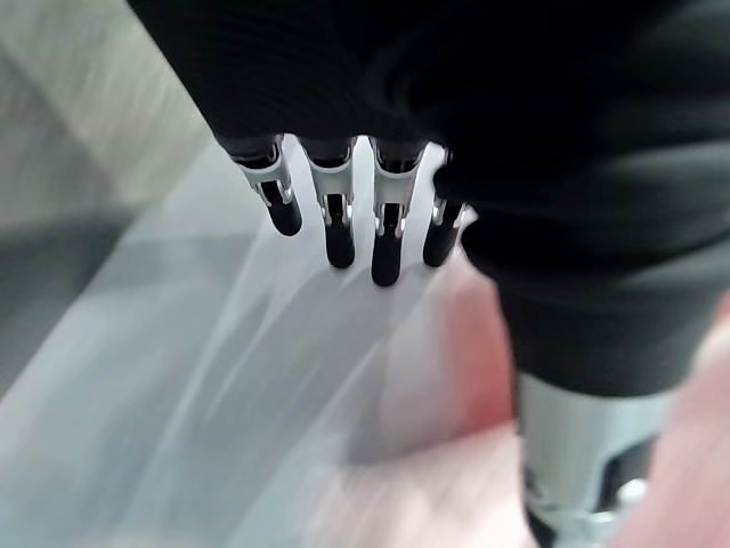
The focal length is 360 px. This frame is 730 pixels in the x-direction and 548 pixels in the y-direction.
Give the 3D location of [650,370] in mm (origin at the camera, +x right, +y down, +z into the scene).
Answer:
(48, 13, 62)

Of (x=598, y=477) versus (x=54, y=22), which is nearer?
(x=598, y=477)

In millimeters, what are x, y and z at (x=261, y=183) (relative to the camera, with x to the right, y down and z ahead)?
(-44, -44, 142)

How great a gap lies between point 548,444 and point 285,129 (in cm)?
9.6

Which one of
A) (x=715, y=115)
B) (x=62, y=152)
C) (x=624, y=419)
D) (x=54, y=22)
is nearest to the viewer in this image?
(x=715, y=115)

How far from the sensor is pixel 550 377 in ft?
0.23

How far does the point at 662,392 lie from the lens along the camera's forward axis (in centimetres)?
6.7

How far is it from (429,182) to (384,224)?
54mm

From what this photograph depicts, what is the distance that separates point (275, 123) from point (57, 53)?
11.3cm

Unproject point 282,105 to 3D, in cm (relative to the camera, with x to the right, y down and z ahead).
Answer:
(-2.0, -4.2, 8.0)

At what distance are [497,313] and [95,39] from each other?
21.4 centimetres

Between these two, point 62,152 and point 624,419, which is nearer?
point 624,419

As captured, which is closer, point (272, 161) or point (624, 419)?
point (624, 419)

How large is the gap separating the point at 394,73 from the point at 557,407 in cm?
6.8

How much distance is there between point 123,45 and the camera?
0.14 m

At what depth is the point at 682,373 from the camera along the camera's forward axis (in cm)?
6.8

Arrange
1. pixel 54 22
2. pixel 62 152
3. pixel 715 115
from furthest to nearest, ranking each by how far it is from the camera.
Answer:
pixel 62 152, pixel 54 22, pixel 715 115

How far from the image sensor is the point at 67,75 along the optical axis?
0.448 feet

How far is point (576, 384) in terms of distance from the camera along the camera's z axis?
0.07 metres

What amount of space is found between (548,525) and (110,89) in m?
0.23

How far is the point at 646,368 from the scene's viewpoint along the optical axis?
0.200 feet

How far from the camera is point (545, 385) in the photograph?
7.1 centimetres

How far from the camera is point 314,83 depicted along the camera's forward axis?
70mm
